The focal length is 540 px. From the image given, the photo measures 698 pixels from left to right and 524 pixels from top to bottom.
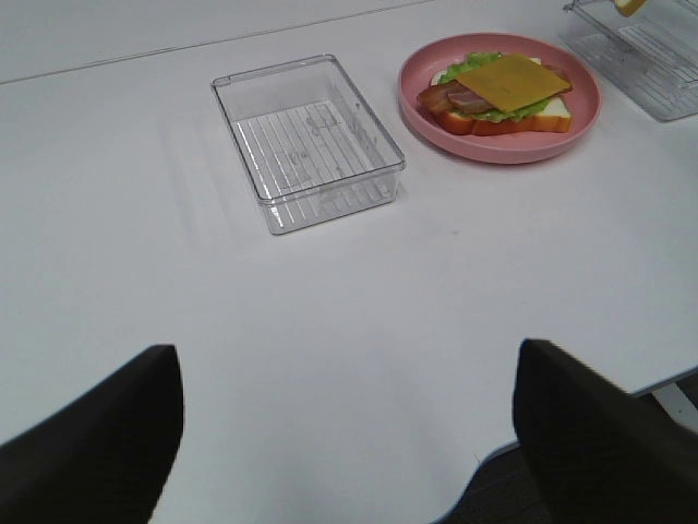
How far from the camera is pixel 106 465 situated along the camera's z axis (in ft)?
0.28

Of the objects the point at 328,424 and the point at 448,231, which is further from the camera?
the point at 448,231

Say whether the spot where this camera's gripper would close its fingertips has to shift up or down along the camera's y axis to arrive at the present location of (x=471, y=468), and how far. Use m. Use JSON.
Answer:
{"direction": "down", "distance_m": 0.114}

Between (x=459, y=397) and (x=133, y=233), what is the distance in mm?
307

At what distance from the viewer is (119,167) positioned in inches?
20.94

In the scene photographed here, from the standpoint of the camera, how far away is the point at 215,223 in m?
0.48

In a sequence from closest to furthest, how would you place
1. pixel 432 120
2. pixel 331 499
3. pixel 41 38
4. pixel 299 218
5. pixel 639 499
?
1. pixel 639 499
2. pixel 331 499
3. pixel 299 218
4. pixel 432 120
5. pixel 41 38

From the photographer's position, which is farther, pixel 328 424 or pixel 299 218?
pixel 299 218

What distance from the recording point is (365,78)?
24.89 inches

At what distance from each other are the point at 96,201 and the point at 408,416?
34.2cm

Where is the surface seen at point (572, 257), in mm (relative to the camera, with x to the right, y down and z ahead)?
(189, 16, 455)

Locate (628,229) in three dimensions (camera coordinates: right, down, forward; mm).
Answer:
(247, -7, 475)

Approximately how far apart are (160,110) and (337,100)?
0.19 meters

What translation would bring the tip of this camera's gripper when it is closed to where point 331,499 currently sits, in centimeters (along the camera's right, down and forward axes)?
(-1.0, 12.8, 21.1)

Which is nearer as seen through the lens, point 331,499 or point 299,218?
point 331,499

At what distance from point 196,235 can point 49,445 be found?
16.06 inches

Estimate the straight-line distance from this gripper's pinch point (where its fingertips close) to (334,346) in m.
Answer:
0.28

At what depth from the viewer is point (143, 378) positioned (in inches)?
3.90

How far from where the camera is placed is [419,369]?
0.39 metres

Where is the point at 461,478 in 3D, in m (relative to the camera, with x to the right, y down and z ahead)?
(0.072, 0.150, 0.339)

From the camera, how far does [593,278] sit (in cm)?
44.1

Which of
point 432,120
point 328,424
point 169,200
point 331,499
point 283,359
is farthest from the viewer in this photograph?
point 432,120

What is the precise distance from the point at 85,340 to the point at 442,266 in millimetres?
283

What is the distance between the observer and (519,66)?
0.58 m

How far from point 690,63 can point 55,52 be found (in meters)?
0.76

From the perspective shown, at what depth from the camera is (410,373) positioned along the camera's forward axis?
38.6 cm

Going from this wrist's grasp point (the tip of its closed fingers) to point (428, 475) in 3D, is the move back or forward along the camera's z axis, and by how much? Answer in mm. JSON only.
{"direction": "forward", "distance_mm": 220}
